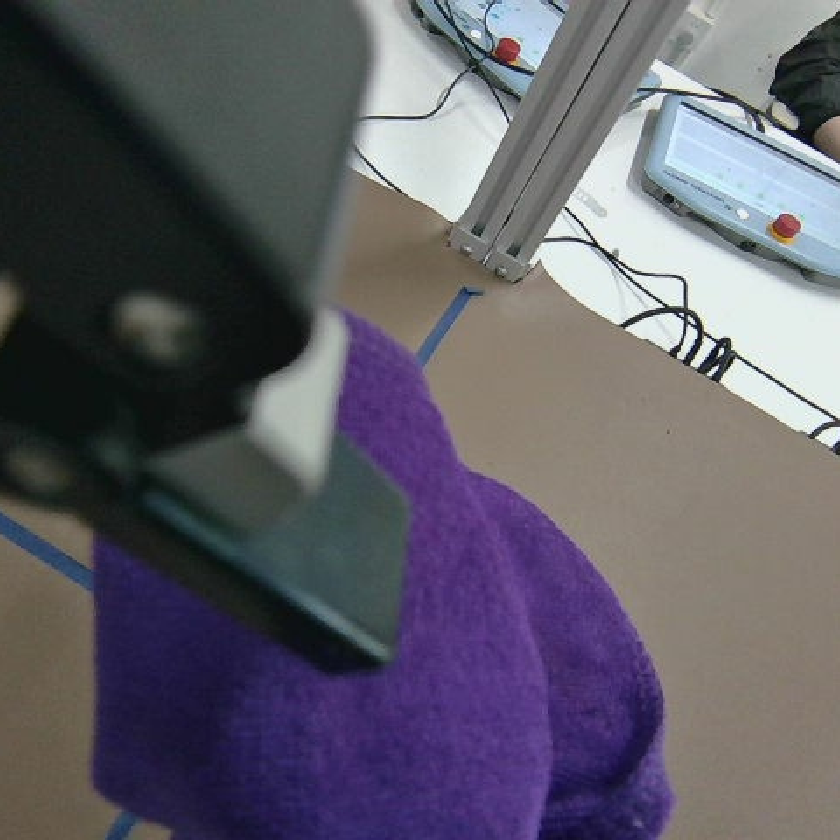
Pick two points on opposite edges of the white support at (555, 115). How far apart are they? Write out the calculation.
Real size ≈ 5.8 cm
Endpoints: (526, 98), (601, 143)
Apparent size = √((601 − 526)² + (143 − 98)²) = 87 px
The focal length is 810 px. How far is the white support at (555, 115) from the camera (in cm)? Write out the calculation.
Depth = focal length × real size / apparent size = 810 × 5.8 / 87 = 54.0 cm
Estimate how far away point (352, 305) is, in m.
0.587
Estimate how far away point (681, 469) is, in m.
0.595
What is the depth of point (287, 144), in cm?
6.1
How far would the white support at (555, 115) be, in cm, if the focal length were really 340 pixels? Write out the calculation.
Depth = focal length × real size / apparent size = 340 × 5.8 / 87 = 22.7 cm
